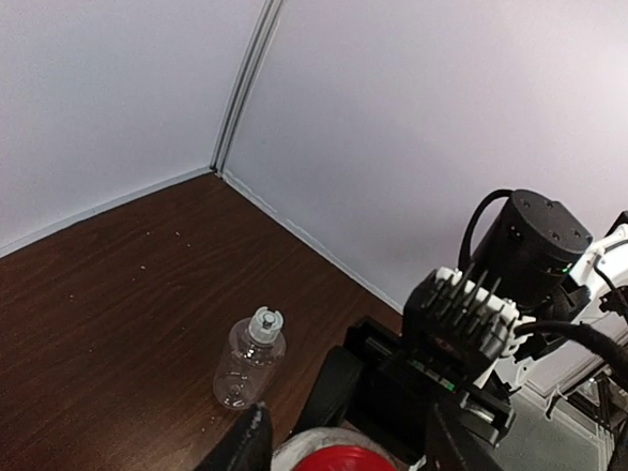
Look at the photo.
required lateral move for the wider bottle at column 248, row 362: left
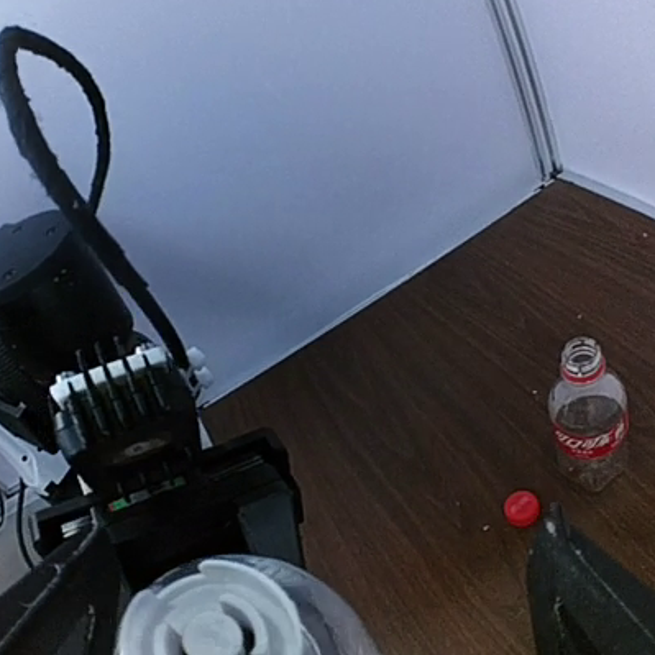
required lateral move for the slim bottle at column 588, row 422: right
